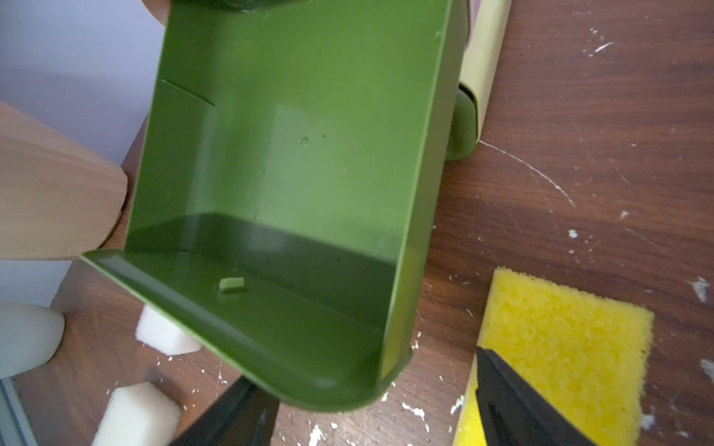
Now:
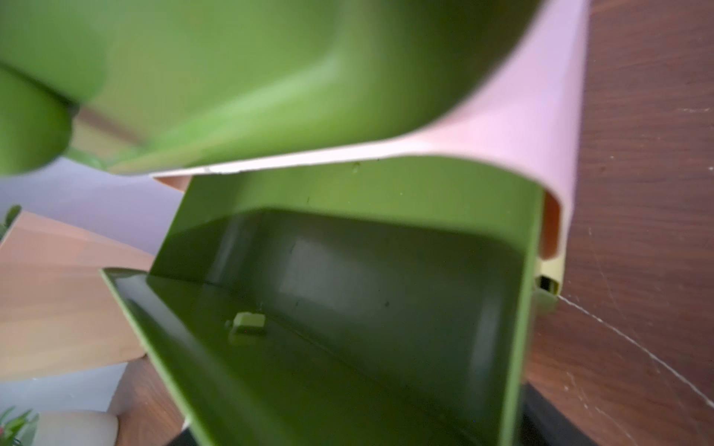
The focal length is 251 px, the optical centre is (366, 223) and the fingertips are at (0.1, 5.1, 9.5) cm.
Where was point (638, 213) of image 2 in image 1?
[537, 83]
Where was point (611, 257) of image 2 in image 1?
[516, 112]
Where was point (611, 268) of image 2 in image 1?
[515, 119]
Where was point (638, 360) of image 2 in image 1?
[522, 171]
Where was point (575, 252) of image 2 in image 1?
[495, 112]
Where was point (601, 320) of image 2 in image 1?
[505, 152]
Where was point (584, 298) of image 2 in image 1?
[496, 140]
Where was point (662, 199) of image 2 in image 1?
[552, 73]
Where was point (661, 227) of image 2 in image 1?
[548, 91]
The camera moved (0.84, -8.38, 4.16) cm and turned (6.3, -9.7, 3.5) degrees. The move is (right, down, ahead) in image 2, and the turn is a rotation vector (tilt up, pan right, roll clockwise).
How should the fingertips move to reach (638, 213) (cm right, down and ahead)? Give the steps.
Same point in image 1: (537, 83)
Lens distortion: small, but non-square pixels can throw off triangulation
Depth by eye ≈ 13.5 cm
Right of the camera = (x - centre x) × depth / focal length = (638 - 366) × 13.5 / 251 = 14.6 cm
Down from the camera = (y - centre y) × depth / focal length = (213 - 223) × 13.5 / 251 = -0.5 cm
From the fingertips = (right, down, depth) - fingertips = (14.6, -0.5, 13.5) - (0.1, 5.1, 9.5) = (14.5, -5.6, 4.0) cm
Would the fingertips close on that exact spot? no
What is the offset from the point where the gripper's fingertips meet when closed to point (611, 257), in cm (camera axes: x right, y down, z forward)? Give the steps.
Same point in image 1: (516, 112)
Lens distortion: small, but non-square pixels can throw off triangulation
Depth by eye ≈ 13.5 cm
Right of the camera = (x - centre x) × depth / focal length = (611 - 366) × 13.5 / 251 = 13.2 cm
Down from the camera = (y - centre y) × depth / focal length = (257 - 223) × 13.5 / 251 = 1.8 cm
From the fingertips = (right, down, depth) - fingertips = (13.2, 1.8, 13.5) - (0.1, 5.1, 9.5) = (13.1, -3.3, 4.0) cm
Would the fingertips close on that exact spot? no
